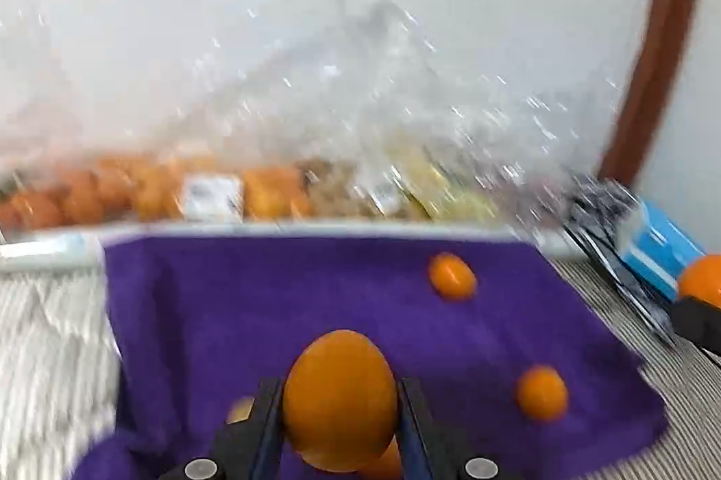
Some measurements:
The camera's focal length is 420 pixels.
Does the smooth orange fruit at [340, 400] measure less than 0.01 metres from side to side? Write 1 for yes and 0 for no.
0
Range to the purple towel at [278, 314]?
0.284 metres
